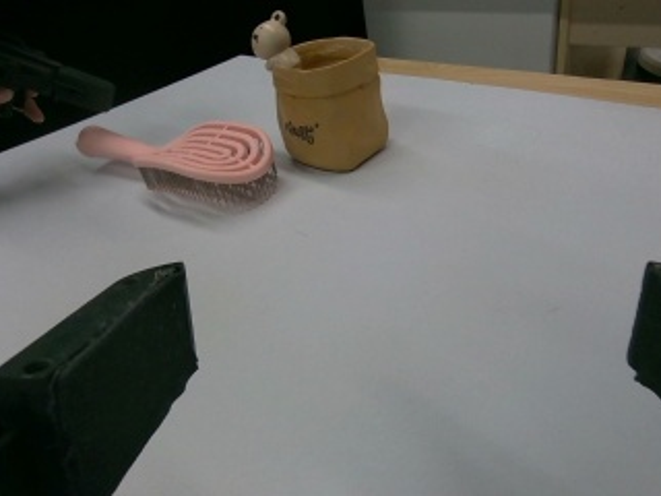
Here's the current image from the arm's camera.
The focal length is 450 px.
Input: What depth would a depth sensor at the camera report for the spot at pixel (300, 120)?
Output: ~31.8 centimeters
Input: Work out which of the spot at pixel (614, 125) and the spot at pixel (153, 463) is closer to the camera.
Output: the spot at pixel (153, 463)
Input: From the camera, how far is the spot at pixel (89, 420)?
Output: ~6.4 centimeters
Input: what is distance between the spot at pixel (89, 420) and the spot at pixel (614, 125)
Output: ~35.5 centimeters
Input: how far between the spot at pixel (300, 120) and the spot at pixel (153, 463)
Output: ~22.6 centimeters
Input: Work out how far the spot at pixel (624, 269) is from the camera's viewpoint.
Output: ~19.9 centimeters
